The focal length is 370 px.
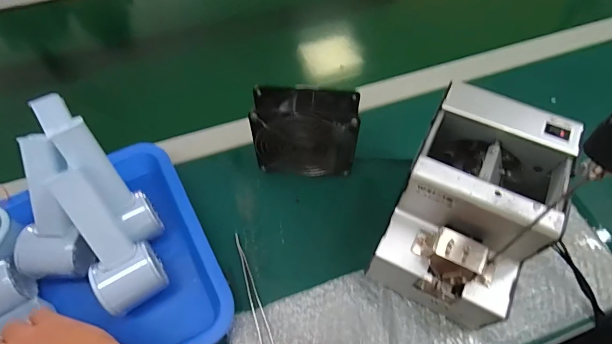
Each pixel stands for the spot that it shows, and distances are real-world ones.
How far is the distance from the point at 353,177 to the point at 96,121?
2.472ft

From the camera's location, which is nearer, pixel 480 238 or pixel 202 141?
pixel 480 238

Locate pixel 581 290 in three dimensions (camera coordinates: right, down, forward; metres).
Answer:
(0.292, 0.126, 0.397)

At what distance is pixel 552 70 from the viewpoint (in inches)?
20.58

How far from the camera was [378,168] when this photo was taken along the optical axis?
48.5 cm

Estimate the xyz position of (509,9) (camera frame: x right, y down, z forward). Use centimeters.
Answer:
(44.7, -35.8, 82.1)

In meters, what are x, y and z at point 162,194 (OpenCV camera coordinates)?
(-0.173, 0.027, 0.452)

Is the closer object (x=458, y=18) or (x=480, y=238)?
(x=480, y=238)

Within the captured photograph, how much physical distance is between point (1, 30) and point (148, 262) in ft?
2.270

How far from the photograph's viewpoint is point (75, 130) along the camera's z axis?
352 millimetres

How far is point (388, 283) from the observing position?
0.415m

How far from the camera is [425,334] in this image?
0.385 meters

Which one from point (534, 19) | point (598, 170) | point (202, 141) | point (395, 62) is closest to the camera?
point (598, 170)

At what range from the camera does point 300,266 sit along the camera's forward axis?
43.0cm

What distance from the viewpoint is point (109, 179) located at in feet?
1.256

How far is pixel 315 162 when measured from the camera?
450 mm

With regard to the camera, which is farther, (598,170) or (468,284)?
(468,284)

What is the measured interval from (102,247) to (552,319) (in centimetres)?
46.5

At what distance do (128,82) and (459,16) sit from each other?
0.834 metres

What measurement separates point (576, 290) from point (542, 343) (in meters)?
0.070

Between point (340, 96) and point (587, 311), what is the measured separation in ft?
1.128

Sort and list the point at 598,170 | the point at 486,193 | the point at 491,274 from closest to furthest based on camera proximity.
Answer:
the point at 598,170 < the point at 486,193 < the point at 491,274

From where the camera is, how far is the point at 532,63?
536 mm
